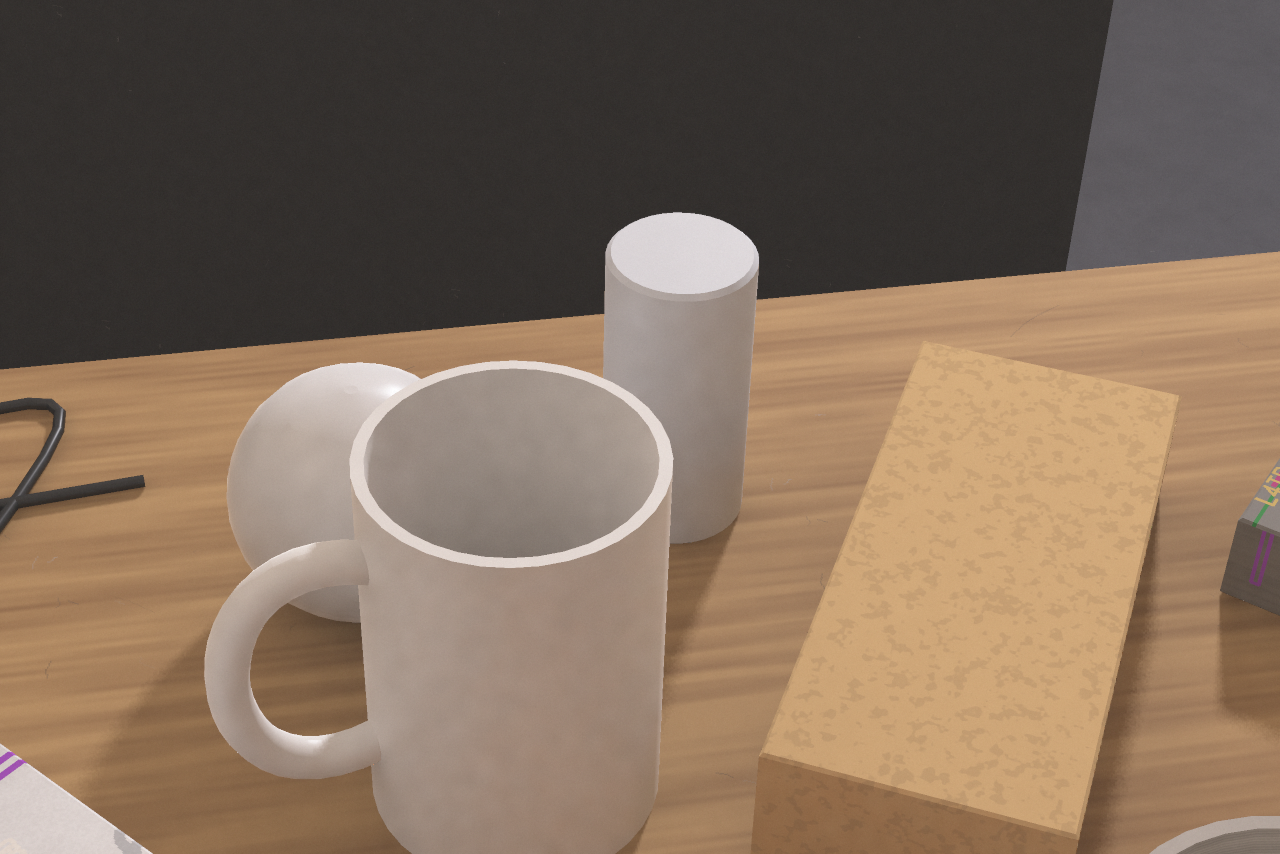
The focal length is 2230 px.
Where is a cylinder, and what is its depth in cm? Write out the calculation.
Position in the image: (687, 352)
Endpoints: (676, 543), (682, 213)
Apparent span = sqrt((682 - 676)^2 + (543 - 213)^2) = 330 px
True span ≈ 9.1 cm
Depth = focal length * true span / apparent span = 2230 * 9.1 / 330 = 61.5 cm
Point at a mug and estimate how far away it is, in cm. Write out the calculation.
Position in the image: (480, 645)
Endpoints: (229, 596), (665, 616)
Apparent span = sqrt((665 - 229)^2 + (616 - 596)^2) = 436 px
True span ≈ 9.5 cm
Depth = focal length * true span / apparent span = 2230 * 9.5 / 436 = 48.6 cm
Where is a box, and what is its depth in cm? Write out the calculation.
Position in the image: (971, 619)
Endpoints: (824, 591), (1120, 660)
Apparent span = sqrt((1120 - 824)^2 + (660 - 591)^2) = 304 px
True span ≈ 7.2 cm
Depth = focal length * true span / apparent span = 2230 * 7.2 / 304 = 52.8 cm
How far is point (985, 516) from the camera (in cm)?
57.0
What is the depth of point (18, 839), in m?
0.44
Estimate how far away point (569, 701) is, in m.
0.48
